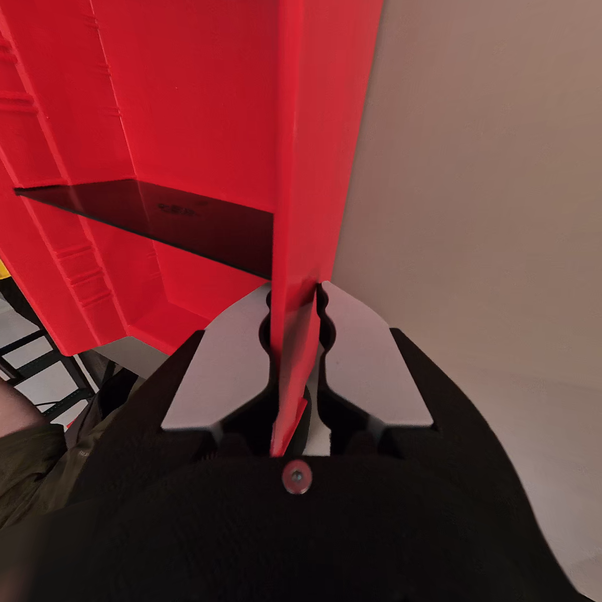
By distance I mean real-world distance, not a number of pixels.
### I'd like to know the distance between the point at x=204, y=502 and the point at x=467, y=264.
158 mm

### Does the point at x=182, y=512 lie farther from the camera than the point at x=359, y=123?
no

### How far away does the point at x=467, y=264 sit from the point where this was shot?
142 mm

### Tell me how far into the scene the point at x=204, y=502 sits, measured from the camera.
47 mm

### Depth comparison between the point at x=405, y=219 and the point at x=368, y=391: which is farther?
the point at x=405, y=219

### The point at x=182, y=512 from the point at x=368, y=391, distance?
50 mm

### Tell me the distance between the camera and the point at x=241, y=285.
213 mm

